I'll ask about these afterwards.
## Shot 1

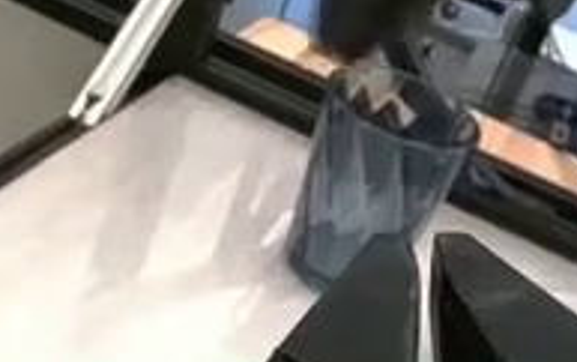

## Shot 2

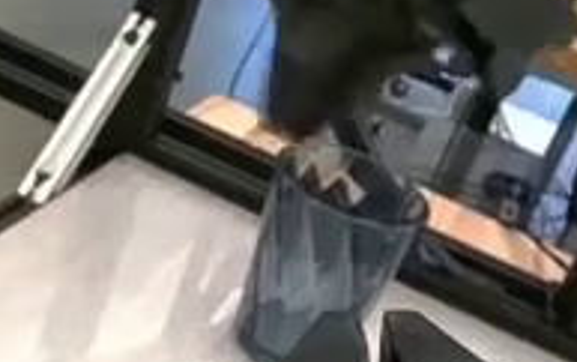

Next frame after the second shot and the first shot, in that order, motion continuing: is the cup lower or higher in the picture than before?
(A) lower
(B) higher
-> B
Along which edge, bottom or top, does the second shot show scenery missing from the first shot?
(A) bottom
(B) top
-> B
